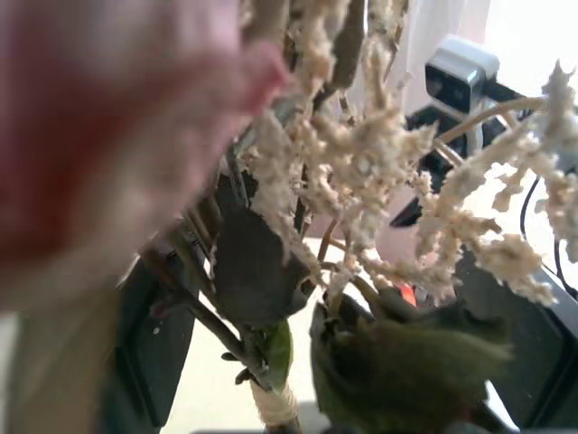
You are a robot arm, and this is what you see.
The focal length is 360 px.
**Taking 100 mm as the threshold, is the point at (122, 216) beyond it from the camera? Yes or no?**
no

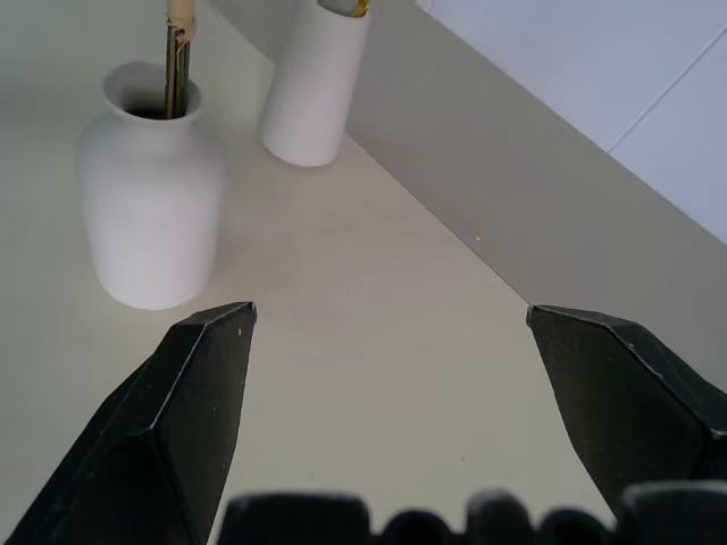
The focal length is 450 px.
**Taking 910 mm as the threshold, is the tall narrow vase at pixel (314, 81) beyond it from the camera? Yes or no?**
no

